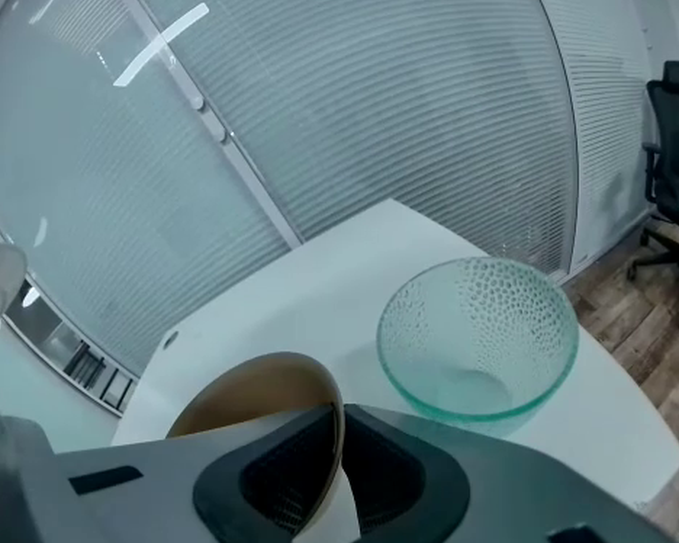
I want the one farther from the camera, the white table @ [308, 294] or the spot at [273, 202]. The spot at [273, 202] sits farther back.
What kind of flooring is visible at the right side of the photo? Brown wood-look planks
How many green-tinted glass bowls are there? There is one green-tinted glass bowl.
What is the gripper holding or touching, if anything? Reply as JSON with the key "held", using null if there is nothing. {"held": "a cup or bowl with a brown inside and a white outside"}
